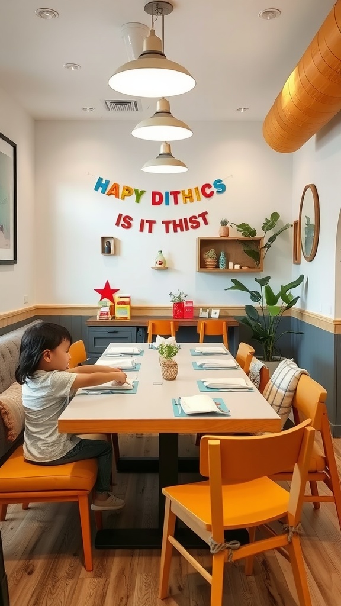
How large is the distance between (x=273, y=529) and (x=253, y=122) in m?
4.36

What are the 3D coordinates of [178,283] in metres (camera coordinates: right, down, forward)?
(0.09, -0.22, 5.88)

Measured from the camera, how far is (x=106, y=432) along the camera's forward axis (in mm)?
2107

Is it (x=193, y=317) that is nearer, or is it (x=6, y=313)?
(x=6, y=313)

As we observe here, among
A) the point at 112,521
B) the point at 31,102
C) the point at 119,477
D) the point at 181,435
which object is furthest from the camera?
the point at 31,102

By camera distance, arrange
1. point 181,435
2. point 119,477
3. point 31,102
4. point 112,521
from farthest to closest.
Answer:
point 31,102 > point 181,435 > point 119,477 > point 112,521

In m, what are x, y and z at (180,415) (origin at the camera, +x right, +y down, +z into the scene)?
(0.04, 0.46, 2.16)

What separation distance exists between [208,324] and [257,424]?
2514 millimetres

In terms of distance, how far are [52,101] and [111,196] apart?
1159 mm

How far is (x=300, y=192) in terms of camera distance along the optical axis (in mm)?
5477

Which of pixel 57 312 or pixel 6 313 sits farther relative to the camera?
pixel 57 312

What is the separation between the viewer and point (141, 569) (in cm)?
237

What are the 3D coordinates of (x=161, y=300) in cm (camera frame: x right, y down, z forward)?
(-10, -2, 588)

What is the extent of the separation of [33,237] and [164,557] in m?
4.32

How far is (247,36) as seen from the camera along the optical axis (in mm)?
3666

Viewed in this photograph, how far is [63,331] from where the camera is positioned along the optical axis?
2549 mm

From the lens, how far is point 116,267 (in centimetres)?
588

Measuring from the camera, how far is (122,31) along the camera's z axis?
11.7 ft

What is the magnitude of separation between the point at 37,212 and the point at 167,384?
3740 millimetres

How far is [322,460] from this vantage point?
2531 mm

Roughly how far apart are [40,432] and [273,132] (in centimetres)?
320

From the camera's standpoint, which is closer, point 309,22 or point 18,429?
point 18,429

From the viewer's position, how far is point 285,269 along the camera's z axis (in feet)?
19.3
